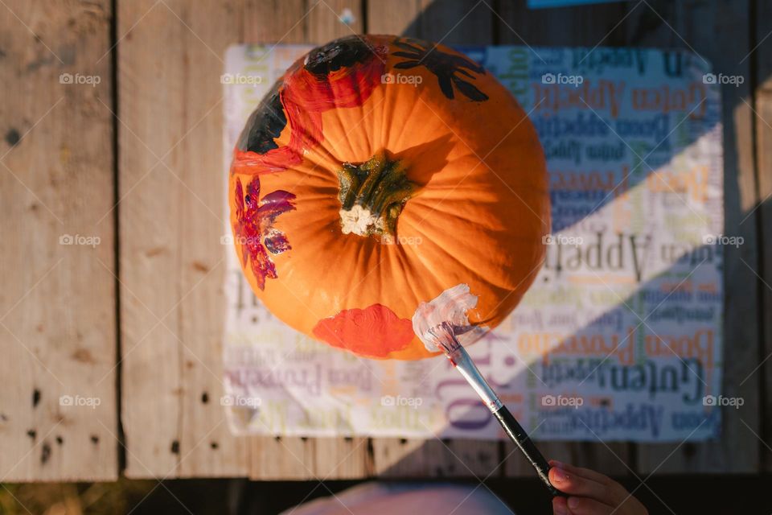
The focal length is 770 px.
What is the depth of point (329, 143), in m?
0.553
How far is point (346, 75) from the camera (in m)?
0.555
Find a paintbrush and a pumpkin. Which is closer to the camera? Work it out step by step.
Paintbrush: pixel (491, 399), depth: about 58.4 cm
Pumpkin: pixel (388, 195), depth: about 52.4 cm
Depths: 52.4 < 58.4
Closer to the camera: pumpkin
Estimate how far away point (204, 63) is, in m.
0.742
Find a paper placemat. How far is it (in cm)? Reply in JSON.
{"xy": [582, 298], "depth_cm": 72.4}
